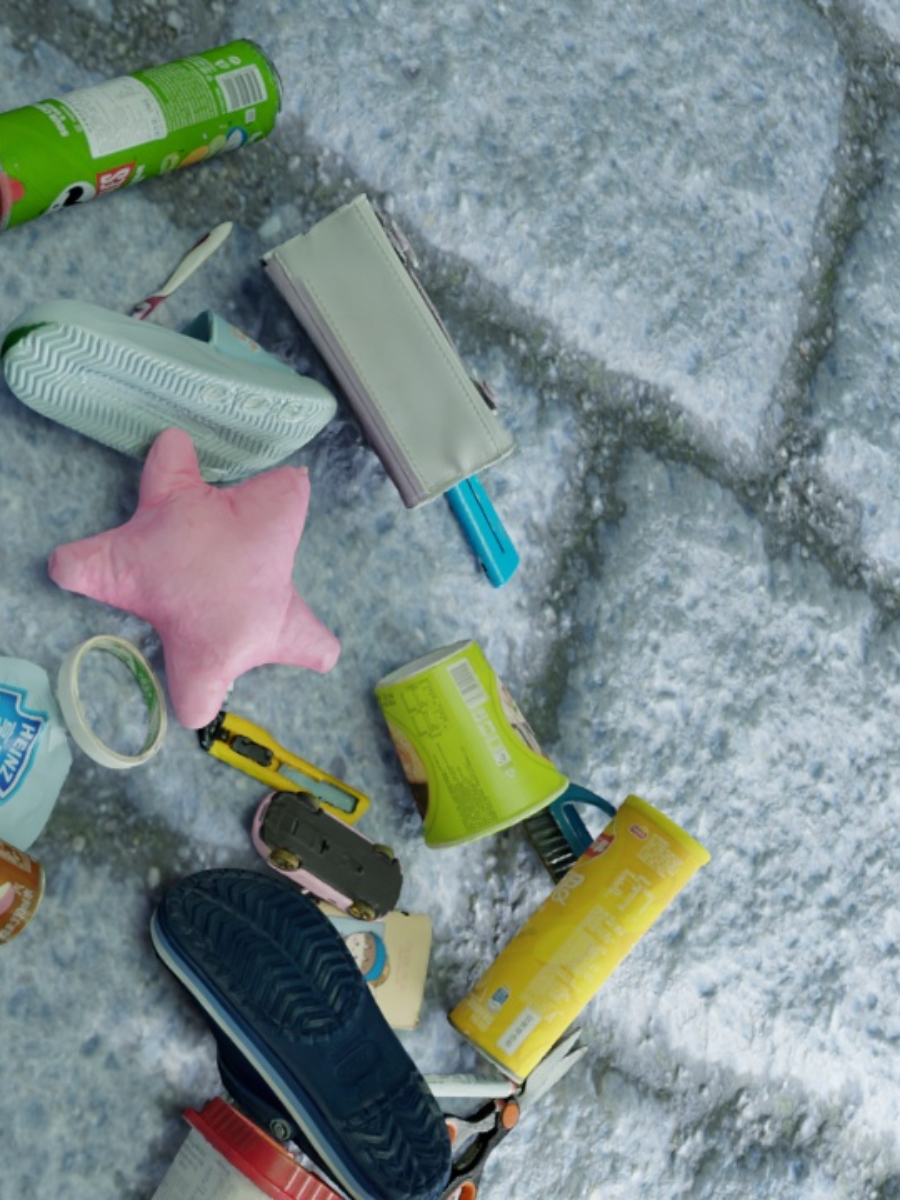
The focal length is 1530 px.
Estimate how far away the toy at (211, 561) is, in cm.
99.0
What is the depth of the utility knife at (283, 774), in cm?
105.4
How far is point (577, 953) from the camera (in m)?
1.06
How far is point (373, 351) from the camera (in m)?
1.00
